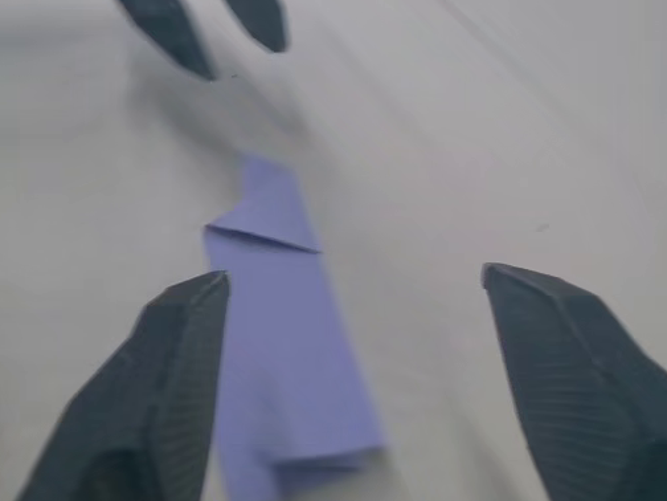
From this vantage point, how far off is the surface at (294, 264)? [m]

Roughly 0.206 m.

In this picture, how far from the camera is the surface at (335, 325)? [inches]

Roughly 7.4 in.

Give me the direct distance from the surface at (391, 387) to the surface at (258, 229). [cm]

Roughly 8.6 cm.

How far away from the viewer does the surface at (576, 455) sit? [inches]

Roughly 2.7 in.

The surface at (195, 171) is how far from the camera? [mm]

Roughly 237 mm.

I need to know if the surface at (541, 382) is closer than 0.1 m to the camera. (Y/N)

Y.

